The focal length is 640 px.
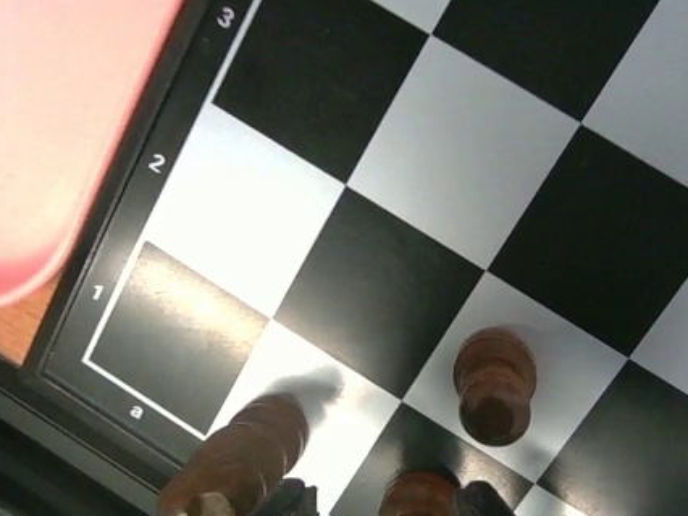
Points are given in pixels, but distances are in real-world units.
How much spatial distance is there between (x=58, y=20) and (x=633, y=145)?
0.410 feet

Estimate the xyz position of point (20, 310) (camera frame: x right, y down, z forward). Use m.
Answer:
(-0.082, 0.013, 0.163)

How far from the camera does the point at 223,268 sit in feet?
0.434

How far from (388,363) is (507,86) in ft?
0.189

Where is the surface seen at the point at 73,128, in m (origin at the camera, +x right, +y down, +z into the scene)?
(-0.062, -0.030, 0.150)

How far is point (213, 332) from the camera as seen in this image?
13.5 cm

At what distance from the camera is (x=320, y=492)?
0.440ft

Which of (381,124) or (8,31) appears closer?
(381,124)

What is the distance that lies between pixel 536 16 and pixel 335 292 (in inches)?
2.48

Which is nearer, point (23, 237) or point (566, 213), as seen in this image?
point (566, 213)

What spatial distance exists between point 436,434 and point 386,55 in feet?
0.245

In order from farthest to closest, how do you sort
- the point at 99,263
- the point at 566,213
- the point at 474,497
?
the point at 99,263 > the point at 566,213 > the point at 474,497

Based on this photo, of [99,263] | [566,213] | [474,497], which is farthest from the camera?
[99,263]

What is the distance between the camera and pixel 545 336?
118 mm

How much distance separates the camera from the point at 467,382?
0.106 m

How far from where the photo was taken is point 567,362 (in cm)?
11.8

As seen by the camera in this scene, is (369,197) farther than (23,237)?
No

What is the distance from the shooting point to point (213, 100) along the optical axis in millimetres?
128

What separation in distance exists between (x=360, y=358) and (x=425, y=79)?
0.055 meters

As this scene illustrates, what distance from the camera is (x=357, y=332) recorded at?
0.127 m

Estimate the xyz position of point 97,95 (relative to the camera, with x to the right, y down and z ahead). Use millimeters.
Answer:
(-55, -36, 148)

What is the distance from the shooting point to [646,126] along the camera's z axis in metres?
0.110

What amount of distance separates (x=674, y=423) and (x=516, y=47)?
0.250 ft
